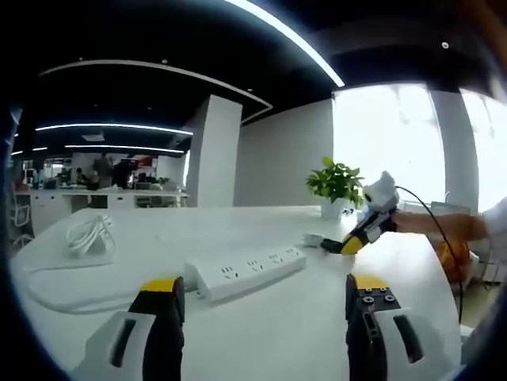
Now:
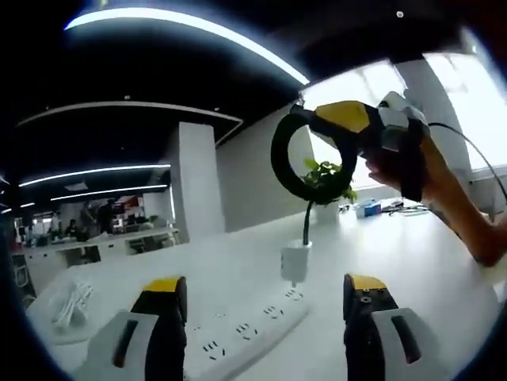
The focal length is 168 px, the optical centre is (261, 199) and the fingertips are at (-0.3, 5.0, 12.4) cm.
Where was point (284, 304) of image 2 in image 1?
[284, 255]
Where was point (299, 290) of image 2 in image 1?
[296, 250]
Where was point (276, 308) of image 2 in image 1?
[278, 256]
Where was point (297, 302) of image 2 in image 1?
[294, 257]
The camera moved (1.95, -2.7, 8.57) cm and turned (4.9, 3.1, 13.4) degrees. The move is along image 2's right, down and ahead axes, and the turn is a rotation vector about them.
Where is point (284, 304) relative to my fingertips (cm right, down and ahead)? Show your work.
In image 1: (284, 255)
Lens distortion: too large to triangulate
Estimated depth ≈ 19.3 cm
Right of the camera ≈ 3.1 cm
Down from the camera ≈ 14.0 cm
From the fingertips = (right, down, depth) − fingertips = (3.1, 14.0, 19.3) − (-0.3, 5.0, 12.4) = (3.4, 9.0, 6.9) cm
Between the fingers? no
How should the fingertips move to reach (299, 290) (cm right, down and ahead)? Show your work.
In image 1: (296, 250)
Lens distortion: too large to triangulate
Estimated depth ≈ 22.1 cm
Right of the camera ≈ 5.6 cm
Down from the camera ≈ 13.6 cm
From the fingertips = (right, down, depth) − fingertips = (5.6, 13.6, 22.1) − (-0.3, 5.0, 12.4) = (5.9, 8.6, 9.7) cm
Between the fingers? no
